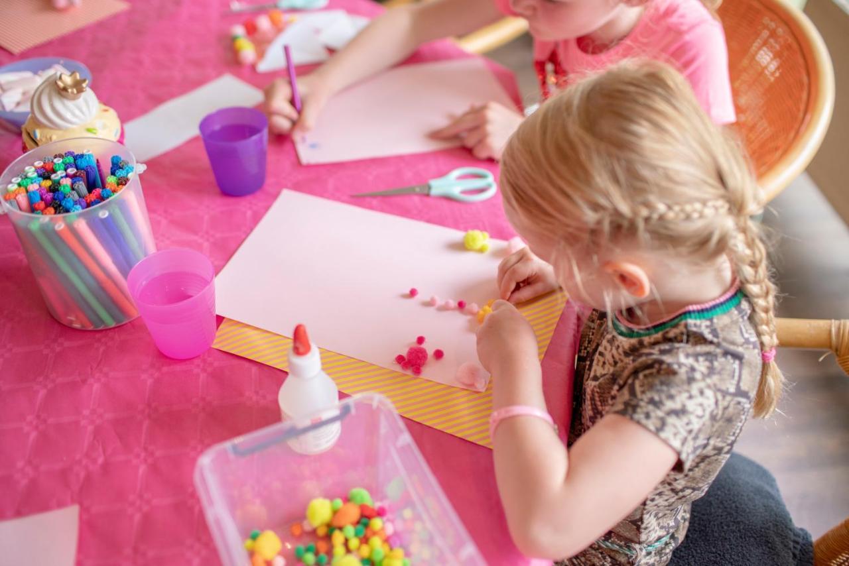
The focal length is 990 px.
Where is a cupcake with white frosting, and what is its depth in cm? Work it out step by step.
Pixel: (68, 113)
Edge pixels: (30, 111), (117, 115)
Apparent span = sqrt((117 - 30)^2 + (115 - 111)^2) = 87 px
Physical span ≈ 8.2 cm
Distance = focal length * physical span / apparent span = 990 * 8.2 / 87 = 93.3 cm
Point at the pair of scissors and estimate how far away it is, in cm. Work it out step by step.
Pixel: (449, 186)
Edge pixels: (354, 194), (493, 182)
Apparent span = sqrt((493 - 354)^2 + (194 - 182)^2) = 140 px
Physical span ≈ 14.8 cm
Distance = focal length * physical span / apparent span = 990 * 14.8 / 140 = 104.7 cm
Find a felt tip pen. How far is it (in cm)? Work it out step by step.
Pixel: (292, 78)
Edge pixels: (286, 45), (299, 113)
Apparent span = sqrt((299 - 286)^2 + (113 - 45)^2) = 69 px
Physical span ≈ 7.8 cm
Distance = focal length * physical span / apparent span = 990 * 7.8 / 69 = 111.9 cm
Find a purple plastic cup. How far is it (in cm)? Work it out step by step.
Pixel: (176, 300)
Edge pixels: (162, 250), (191, 357)
Apparent span = sqrt((191 - 162)^2 + (357 - 250)^2) = 111 px
Physical span ≈ 9.6 cm
Distance = focal length * physical span / apparent span = 990 * 9.6 / 111 = 85.6 cm
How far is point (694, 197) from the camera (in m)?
0.74
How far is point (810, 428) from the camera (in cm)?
146.8
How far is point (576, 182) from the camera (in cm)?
74.4
